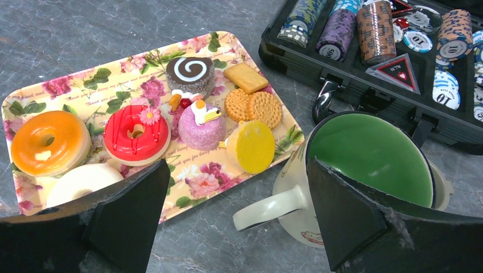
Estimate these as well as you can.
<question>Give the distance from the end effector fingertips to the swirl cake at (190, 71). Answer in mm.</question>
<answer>180</answer>
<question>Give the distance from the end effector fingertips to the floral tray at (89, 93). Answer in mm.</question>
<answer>252</answer>
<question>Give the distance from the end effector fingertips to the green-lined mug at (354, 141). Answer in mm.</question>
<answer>142</answer>
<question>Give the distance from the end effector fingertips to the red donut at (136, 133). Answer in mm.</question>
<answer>167</answer>
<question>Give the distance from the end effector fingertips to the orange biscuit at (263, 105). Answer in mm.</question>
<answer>159</answer>
